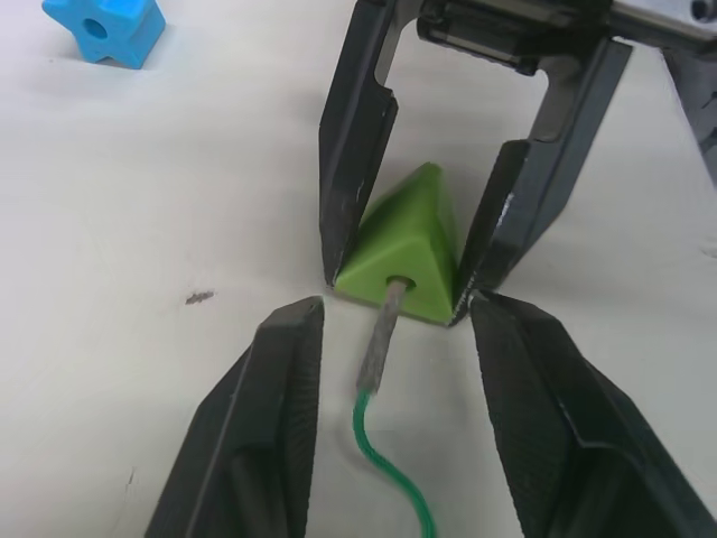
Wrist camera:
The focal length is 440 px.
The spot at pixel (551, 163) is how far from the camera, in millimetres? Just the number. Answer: 99
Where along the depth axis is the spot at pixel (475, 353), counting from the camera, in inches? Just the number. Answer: 4.6
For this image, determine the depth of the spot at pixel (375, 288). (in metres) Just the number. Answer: 0.116
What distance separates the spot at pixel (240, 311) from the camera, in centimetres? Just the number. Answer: 12.1
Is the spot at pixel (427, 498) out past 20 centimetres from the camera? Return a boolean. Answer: False
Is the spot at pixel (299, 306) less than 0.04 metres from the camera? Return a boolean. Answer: False
